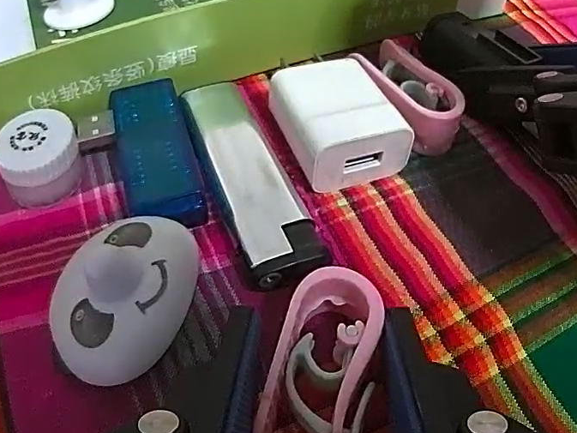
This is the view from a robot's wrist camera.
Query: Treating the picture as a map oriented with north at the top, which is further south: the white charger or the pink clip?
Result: the pink clip
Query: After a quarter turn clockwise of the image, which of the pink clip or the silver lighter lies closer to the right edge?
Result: the silver lighter
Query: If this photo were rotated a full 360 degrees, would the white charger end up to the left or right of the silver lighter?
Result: right
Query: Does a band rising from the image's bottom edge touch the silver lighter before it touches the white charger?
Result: yes
